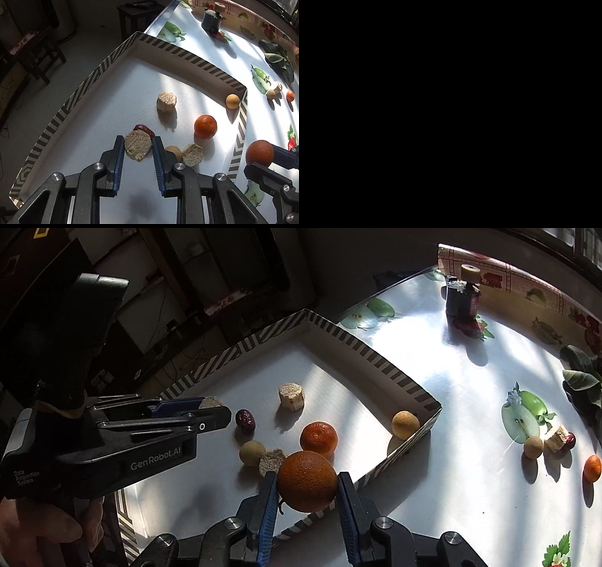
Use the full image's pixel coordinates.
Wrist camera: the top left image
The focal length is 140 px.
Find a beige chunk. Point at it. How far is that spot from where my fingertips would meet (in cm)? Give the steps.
Where the fingertips would meet: at (137, 143), depth ≈ 13.1 cm
Beige chunk: at (138, 148), depth ≈ 11.1 cm
Ahead = object depth - fingertip depth = 11.1 - 13.1 = -2.0 cm
Right of the fingertips ≈ 0.1 cm
Down from the fingertips ≈ -0.1 cm
Distance = √(ahead² + right² + down²) = √((-2.0)² + 0.1² + (-0.1)²) = 2.0 cm
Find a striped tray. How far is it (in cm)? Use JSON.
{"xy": [187, 55], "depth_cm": 21.4}
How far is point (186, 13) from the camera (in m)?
0.353
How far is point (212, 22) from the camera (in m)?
0.290
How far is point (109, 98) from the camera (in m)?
0.198
